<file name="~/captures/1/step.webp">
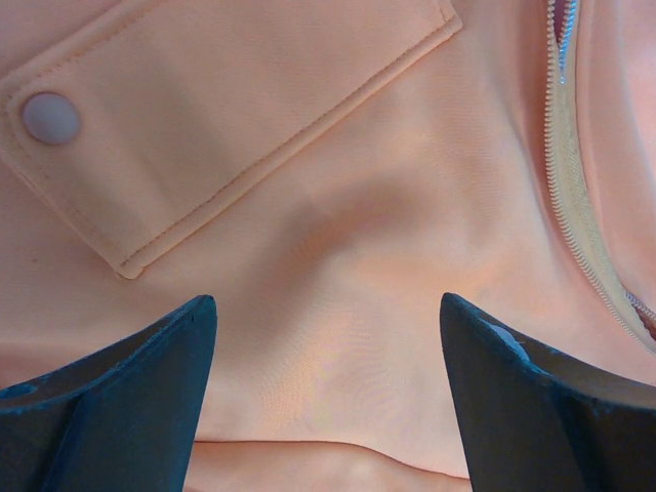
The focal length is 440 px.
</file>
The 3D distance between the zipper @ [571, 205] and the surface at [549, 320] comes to 0.07 meters.
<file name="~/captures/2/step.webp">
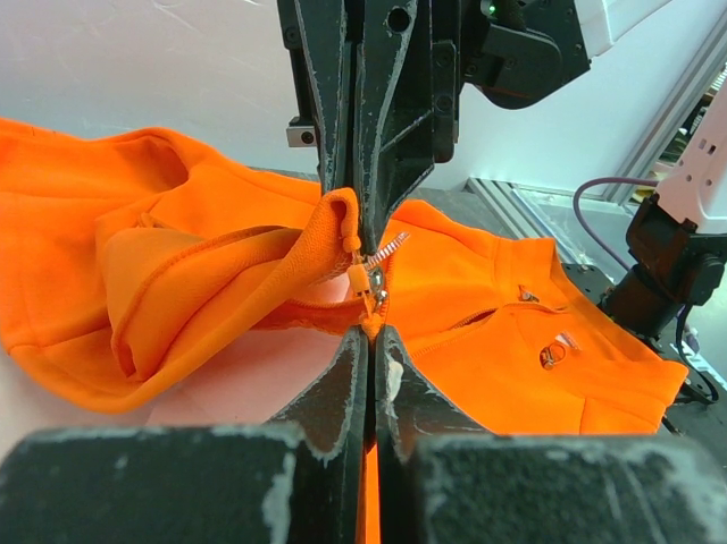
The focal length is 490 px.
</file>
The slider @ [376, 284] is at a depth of 0.15 meters.
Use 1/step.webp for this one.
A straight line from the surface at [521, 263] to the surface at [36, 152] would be 0.21 meters long.
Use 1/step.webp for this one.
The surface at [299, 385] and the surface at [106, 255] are 0.09 meters apart.
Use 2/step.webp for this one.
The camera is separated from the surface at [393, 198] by 0.19 meters.
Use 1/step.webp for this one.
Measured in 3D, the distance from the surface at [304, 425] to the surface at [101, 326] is 0.10 meters.
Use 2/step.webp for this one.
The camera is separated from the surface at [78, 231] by 0.37 meters.
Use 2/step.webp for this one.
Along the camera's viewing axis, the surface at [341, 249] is 0.15 meters out.
